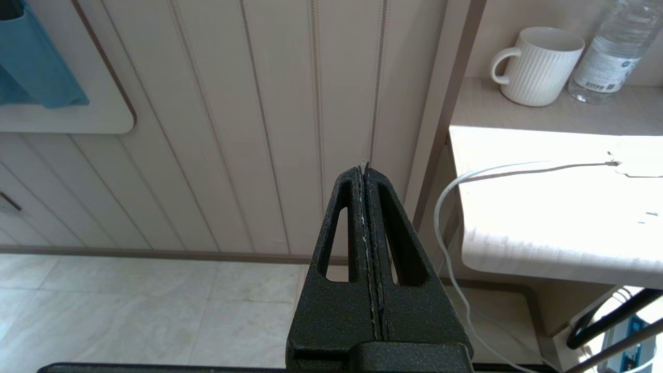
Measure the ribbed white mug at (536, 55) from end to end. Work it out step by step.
True size ≈ 12.6 cm
Endpoints: (513, 101), (551, 28)
Size in the image = √((551 - 513)² + (101 - 28)²) = 82 px
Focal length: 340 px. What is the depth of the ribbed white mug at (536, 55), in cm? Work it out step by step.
Depth = focal length × true size / size in the image = 340 × 12.6 / 82 = 52.2 cm
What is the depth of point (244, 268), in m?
1.175
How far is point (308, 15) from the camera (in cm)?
58.5
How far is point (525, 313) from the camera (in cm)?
107.1
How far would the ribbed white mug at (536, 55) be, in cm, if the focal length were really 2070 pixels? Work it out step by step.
Depth = focal length × true size / size in the image = 2070 × 12.6 / 82 = 318.1 cm
